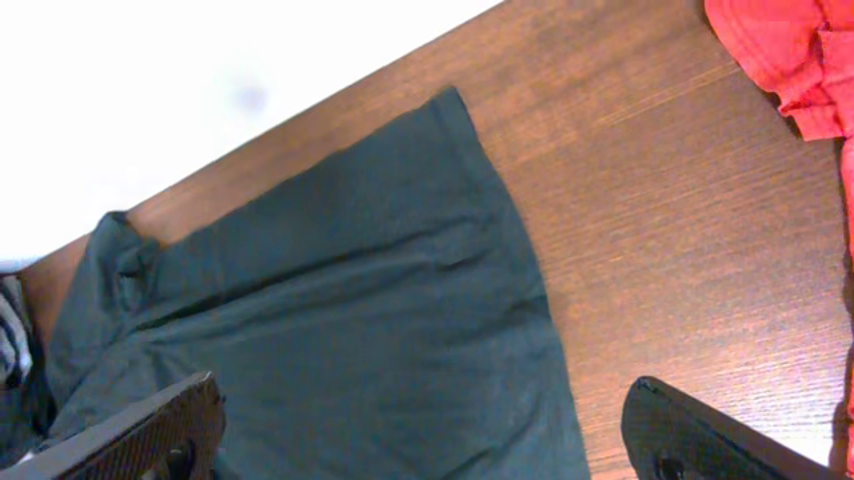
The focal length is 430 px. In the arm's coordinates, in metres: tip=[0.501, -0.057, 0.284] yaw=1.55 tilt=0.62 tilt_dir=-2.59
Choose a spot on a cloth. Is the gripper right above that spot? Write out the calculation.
Cloth: pixel (354, 302)
Spot straight below the gripper: (547, 306)
Error right in the picture ≈ -0.187 m
Error up in the picture ≈ -0.002 m
Picture right, in the arm's axes = (cos(yaw), sin(yaw)) = (cos(1.55), sin(1.55)) = (0.021, 1.000)
Picture up, in the arm's axes = (-sin(yaw), cos(yaw)) = (-1.000, 0.021)
Move = error right · picture right + error up · picture up = -0.187 · (0.021, 1.000) + (-0.002) · (-1.000, 0.021) = (-0.002, -0.187) m
Target = tip + move = (0.501, -0.057) + (-0.002, -0.187) = (0.499, -0.244) m
Length of the move = √((-0.002)² + (-0.187)²) = 0.187 m
Lined up (within 0.02 m)? 0.187 ≥ 0.02, so no
